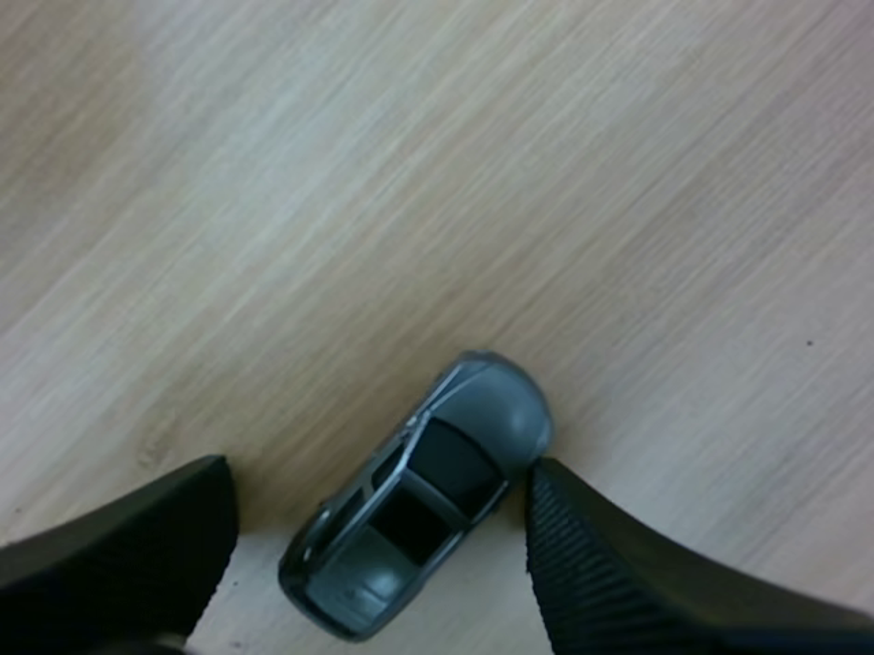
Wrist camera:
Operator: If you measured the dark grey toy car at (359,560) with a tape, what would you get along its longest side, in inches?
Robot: 2.6 in
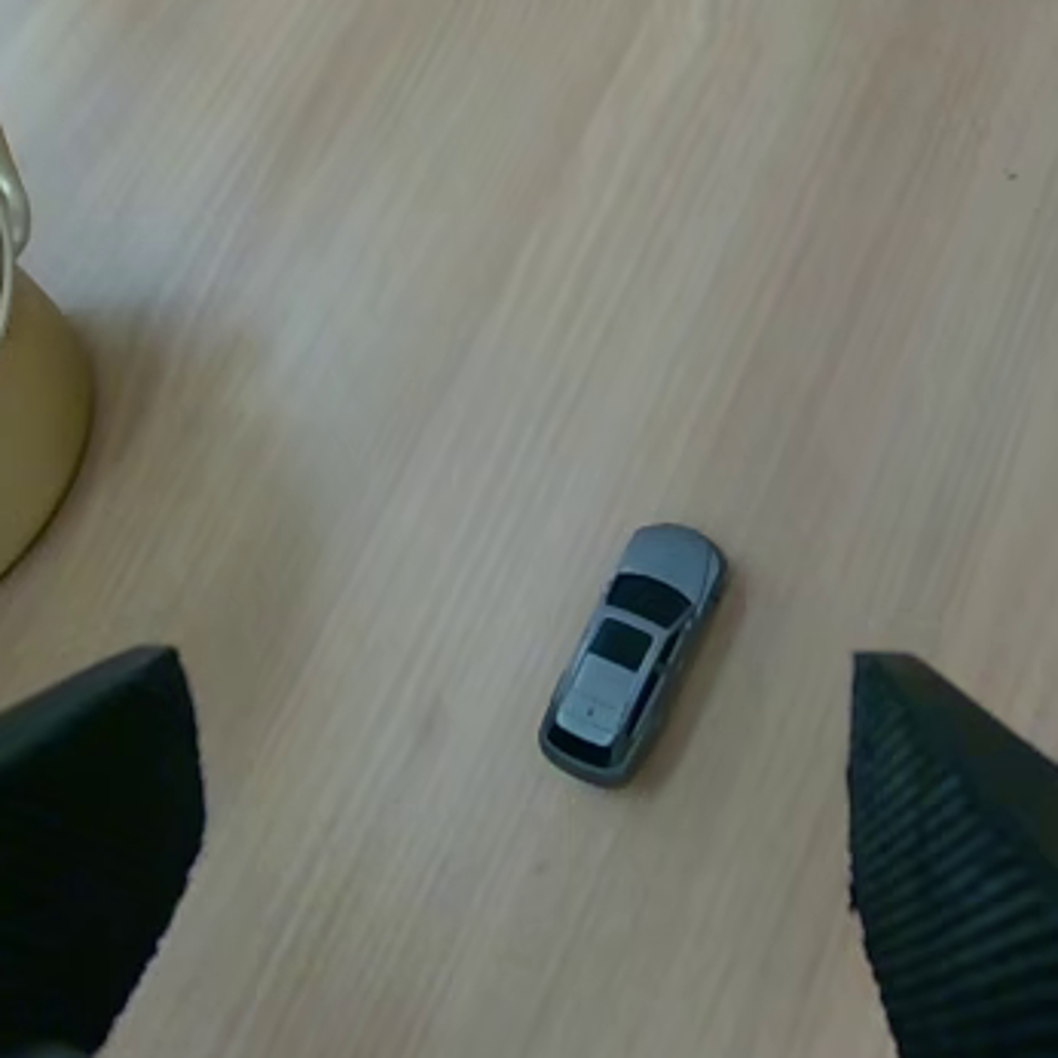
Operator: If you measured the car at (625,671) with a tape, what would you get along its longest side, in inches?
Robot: 2.6 in
